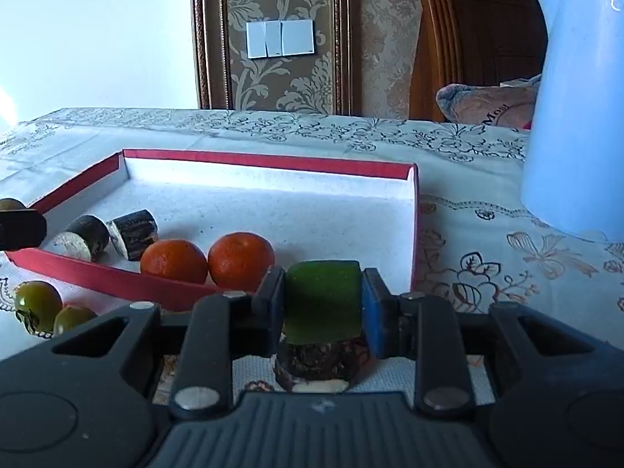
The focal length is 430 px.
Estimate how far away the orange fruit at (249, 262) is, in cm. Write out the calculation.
Physical size ~ 4.1 cm
Opposite edges: (207, 257), (273, 265)
Size in pixels = sqrt((273 - 207)**2 + (265 - 257)**2) = 66 px
Depth = focal length * physical size / size in pixels = 430 * 4.1 / 66 = 26.7 cm
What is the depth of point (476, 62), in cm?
119.1
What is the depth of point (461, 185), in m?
0.412
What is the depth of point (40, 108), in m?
0.871
